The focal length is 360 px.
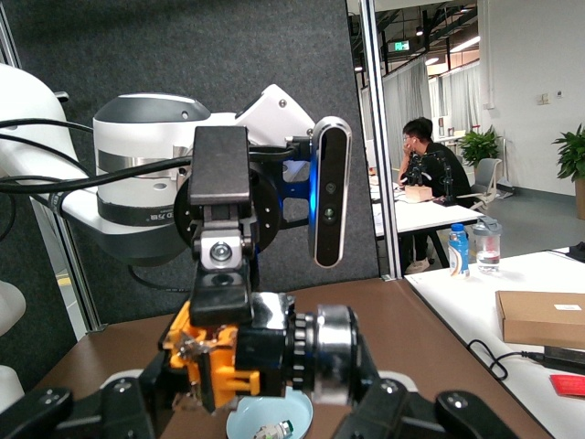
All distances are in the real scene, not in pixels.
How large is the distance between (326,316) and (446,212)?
90.12 inches

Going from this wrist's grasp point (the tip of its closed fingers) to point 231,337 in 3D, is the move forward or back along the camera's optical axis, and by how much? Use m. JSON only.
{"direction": "back", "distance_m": 0.046}

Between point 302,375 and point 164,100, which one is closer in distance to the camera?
point 302,375

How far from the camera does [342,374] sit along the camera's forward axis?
0.380 feet

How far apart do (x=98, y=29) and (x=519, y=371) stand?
1.59 meters

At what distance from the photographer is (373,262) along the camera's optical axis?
1.40 meters

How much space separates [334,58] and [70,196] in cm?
115.4

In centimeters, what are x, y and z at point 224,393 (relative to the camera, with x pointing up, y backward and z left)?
(-5.8, -11.9, 2.4)

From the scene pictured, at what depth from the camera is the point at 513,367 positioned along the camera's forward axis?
31.46 inches

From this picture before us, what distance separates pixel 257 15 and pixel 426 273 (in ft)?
3.70

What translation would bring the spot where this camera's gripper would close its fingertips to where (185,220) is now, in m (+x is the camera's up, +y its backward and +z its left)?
(0.060, -0.065, 0.060)

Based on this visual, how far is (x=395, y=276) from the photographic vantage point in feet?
4.43

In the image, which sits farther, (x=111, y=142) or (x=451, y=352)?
(x=451, y=352)

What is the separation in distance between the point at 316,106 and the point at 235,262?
4.066 feet

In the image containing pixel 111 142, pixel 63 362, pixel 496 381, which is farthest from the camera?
pixel 63 362

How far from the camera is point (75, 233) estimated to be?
1.29 m

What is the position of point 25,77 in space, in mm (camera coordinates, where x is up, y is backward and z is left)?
(156, -382, 294)

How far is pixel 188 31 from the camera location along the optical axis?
122.6cm

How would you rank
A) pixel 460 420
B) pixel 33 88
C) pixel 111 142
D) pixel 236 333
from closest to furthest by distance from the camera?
1. pixel 460 420
2. pixel 236 333
3. pixel 111 142
4. pixel 33 88

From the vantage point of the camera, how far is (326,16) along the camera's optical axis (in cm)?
125.0

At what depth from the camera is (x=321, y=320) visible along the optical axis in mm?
126

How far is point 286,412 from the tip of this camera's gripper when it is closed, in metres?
0.68

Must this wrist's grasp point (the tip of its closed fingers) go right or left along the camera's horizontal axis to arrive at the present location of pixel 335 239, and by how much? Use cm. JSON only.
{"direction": "right", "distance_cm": 3.8}

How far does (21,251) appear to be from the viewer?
1133mm

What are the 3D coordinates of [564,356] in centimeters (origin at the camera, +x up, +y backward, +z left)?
(-30.6, -79.4, -61.1)

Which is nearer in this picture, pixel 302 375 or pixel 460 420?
pixel 460 420

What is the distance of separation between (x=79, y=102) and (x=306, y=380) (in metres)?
1.42
